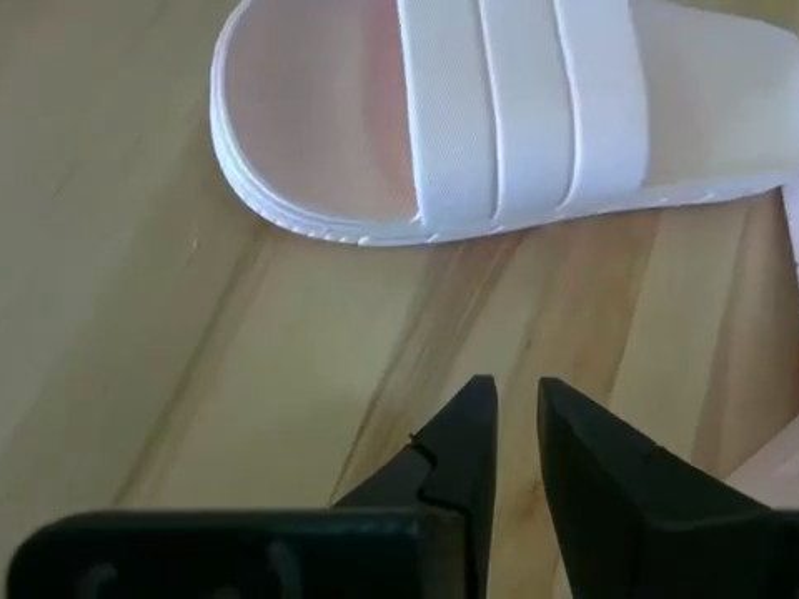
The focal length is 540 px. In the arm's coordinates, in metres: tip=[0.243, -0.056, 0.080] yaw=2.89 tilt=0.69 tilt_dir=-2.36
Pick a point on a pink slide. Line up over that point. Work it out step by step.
Pink slide: at (515, 108)
Spot straight below the gripper: (402, 413)
Offset right in the picture ~ 0.014 m
Offset up in the picture ~ 0.085 m
Picture right, in the arm's axes = (cos(yaw), sin(yaw)) = (cos(2.89), sin(2.89)) = (-0.969, 0.249)
Picture up, in the arm's axes = (-sin(yaw), cos(yaw)) = (-0.249, -0.969)
Move = offset right * picture right + offset up * picture up = 0.014 * (-0.969, 0.249) + 0.085 * (-0.249, -0.969) = (-0.035, -0.079) m
New position = tip + move = (0.243, -0.056) + (-0.035, -0.079) = (0.208, -0.135) m
Distance to move = sqrt((-0.035)**2 + (-0.079)**2) = 0.086 m
Lined up before the move (within 0.02 m)? 0.086 >= 0.02, so no
